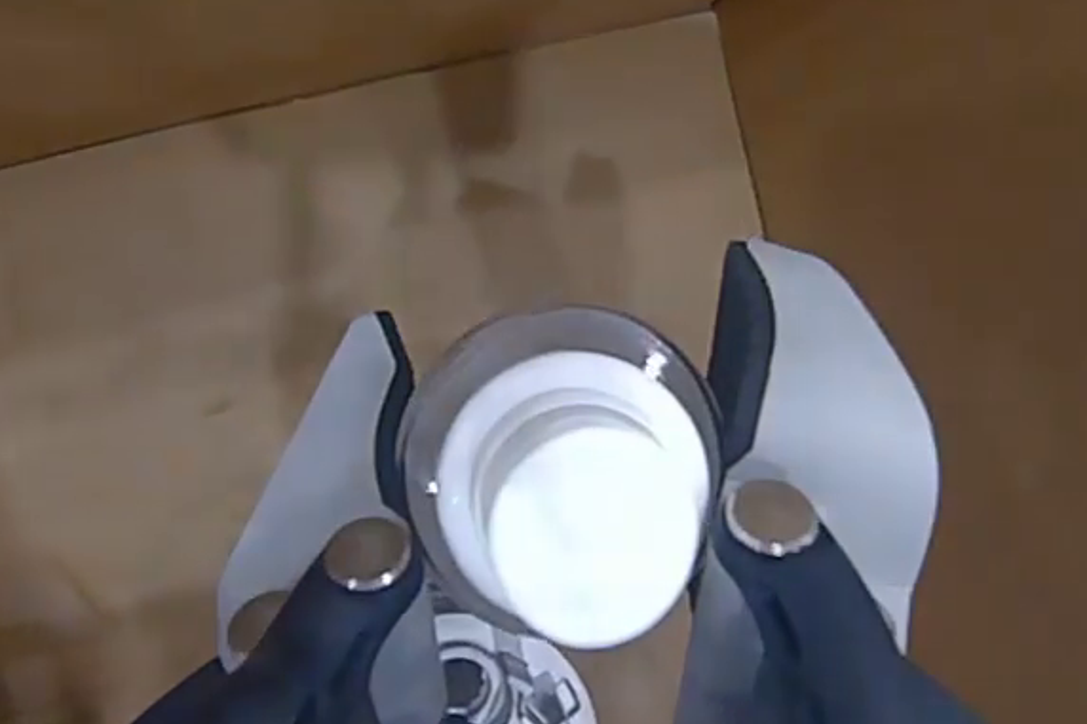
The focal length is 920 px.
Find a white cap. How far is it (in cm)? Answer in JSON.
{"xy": [569, 470], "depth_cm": 8.7}
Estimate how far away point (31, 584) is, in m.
0.206
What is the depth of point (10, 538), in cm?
20.5
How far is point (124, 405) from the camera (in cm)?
20.9
